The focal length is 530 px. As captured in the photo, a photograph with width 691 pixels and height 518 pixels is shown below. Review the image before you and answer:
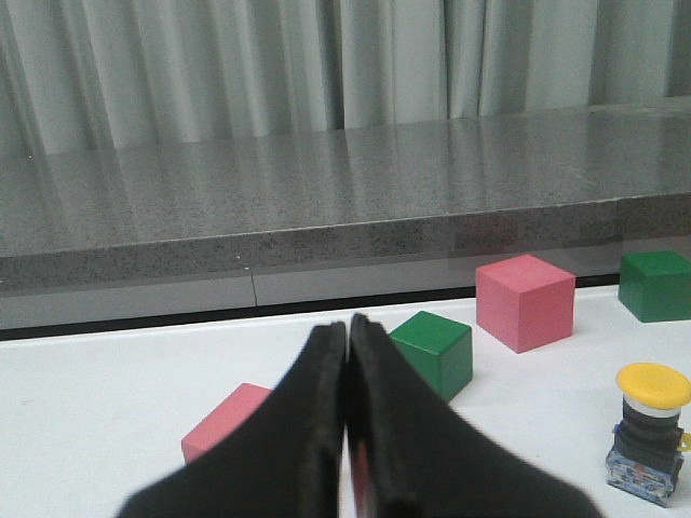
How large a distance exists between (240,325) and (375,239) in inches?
6.31

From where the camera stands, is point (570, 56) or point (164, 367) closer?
point (164, 367)

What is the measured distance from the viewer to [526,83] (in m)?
1.03

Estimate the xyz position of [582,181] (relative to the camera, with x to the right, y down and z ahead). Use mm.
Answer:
(252, -59, 571)

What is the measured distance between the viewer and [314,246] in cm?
52.0

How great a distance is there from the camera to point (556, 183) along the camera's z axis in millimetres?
575

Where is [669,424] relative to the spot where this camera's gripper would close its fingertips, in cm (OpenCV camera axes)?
(17.7, 6.9, 17.6)

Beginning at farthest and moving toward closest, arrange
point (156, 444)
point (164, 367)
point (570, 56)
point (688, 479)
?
point (570, 56), point (164, 367), point (156, 444), point (688, 479)

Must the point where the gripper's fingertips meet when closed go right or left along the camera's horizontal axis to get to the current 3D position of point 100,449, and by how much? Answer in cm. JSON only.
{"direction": "left", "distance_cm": 17.5}

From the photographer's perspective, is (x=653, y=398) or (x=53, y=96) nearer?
(x=653, y=398)

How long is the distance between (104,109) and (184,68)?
0.18m

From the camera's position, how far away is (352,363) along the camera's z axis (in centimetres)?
10.3

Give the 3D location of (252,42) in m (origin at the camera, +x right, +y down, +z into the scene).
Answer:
(-0.176, -0.365, 1.003)

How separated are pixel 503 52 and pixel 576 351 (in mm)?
694

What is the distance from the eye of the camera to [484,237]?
52.1cm

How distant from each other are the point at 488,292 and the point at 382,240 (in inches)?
4.41

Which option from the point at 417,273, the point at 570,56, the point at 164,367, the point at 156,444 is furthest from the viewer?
the point at 570,56

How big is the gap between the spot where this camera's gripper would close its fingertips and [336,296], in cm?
43.5

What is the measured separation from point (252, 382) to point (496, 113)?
2.512 feet

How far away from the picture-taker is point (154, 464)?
14.43 inches

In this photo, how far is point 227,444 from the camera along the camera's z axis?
2.68 inches

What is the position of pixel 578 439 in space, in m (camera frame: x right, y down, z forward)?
(0.155, 0.136, 0.359)

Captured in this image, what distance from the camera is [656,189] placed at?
527 millimetres

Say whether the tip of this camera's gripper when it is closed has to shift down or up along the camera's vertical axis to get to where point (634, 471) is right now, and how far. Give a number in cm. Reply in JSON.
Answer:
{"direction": "down", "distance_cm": 10.3}

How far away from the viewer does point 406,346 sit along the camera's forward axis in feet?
1.31

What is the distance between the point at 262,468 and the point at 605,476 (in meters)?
0.34

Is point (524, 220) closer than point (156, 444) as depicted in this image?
No
